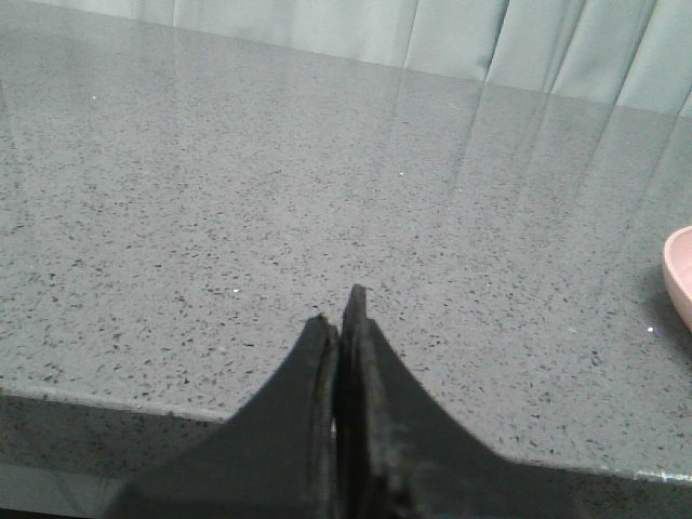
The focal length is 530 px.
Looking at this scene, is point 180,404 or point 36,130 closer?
point 180,404

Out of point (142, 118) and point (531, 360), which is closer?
point (531, 360)

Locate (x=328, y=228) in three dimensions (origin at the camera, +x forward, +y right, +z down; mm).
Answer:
(303, -11, -4)

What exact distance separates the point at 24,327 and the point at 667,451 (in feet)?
0.798

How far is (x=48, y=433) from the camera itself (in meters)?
0.180

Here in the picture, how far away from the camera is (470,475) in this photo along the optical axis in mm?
62

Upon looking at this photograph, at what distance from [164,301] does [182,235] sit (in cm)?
5.6

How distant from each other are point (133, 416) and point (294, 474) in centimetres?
13.8

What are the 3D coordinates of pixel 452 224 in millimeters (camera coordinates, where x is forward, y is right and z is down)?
(335, 67, -7)

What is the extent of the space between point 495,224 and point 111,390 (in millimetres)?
248

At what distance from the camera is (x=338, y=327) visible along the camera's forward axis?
0.752ft

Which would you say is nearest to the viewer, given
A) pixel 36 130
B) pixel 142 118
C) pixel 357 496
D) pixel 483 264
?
pixel 357 496

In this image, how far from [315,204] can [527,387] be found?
0.166 m

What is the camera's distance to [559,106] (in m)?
0.685

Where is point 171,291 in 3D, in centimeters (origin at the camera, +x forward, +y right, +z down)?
(23.1, -7.6, 2.4)

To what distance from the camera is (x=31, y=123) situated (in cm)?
36.4

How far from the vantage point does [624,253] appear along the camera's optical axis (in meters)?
0.337

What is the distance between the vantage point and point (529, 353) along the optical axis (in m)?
0.234

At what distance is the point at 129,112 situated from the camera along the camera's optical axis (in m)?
0.413

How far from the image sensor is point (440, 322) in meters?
0.242

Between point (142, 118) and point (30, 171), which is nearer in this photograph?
point (30, 171)

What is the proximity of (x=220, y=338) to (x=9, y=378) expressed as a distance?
0.070 metres

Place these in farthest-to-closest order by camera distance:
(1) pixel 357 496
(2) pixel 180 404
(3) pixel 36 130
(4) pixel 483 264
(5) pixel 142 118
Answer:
(5) pixel 142 118 → (3) pixel 36 130 → (4) pixel 483 264 → (2) pixel 180 404 → (1) pixel 357 496
